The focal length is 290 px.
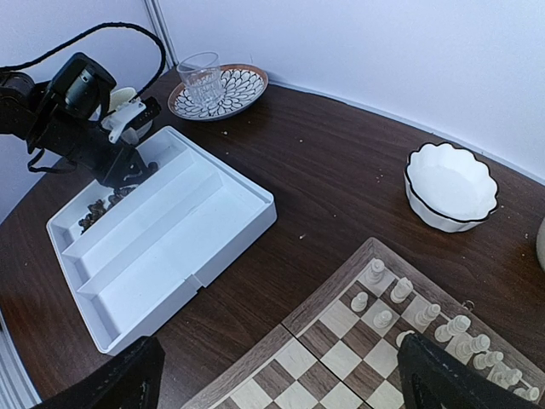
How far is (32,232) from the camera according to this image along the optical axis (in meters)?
0.422

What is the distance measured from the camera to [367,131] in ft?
1.526

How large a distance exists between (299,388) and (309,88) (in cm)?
54.7

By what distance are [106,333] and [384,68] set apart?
0.585 m

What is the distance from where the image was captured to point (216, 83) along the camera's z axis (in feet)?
1.698

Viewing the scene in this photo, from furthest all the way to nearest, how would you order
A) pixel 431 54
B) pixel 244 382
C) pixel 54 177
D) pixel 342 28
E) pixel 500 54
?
pixel 54 177 > pixel 342 28 > pixel 431 54 > pixel 500 54 > pixel 244 382

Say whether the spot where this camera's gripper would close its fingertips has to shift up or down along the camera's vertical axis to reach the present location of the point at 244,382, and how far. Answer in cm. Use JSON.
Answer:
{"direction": "down", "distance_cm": 11.8}

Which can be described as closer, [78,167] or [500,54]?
[500,54]

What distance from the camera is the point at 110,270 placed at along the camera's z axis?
33.4cm

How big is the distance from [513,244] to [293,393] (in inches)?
13.53

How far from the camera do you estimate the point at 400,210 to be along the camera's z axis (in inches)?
14.35

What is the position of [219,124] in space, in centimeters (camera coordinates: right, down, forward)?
(-10.8, -14.5, 52.3)

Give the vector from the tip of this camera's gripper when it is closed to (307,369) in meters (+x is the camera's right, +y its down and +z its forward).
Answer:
(0.028, 0.104, 0.150)

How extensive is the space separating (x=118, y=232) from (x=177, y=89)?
33.5 centimetres

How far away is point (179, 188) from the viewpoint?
430 millimetres

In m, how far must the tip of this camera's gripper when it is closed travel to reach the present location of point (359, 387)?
0.193

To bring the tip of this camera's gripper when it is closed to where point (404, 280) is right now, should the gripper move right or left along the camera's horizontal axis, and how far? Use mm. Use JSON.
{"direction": "right", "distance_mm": 119}

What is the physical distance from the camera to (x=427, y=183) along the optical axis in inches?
14.66

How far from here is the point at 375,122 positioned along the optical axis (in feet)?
1.569

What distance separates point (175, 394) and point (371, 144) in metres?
0.445

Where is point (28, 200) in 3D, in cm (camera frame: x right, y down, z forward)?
(-55.4, -0.3, 47.9)

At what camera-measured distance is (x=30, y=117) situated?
0.235 metres

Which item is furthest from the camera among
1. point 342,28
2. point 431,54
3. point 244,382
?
point 342,28

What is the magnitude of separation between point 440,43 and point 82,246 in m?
0.633

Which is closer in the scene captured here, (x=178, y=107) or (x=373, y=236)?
(x=373, y=236)

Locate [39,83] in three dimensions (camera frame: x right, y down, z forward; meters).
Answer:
(-0.300, -0.149, 0.258)

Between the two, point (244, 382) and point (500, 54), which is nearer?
point (244, 382)
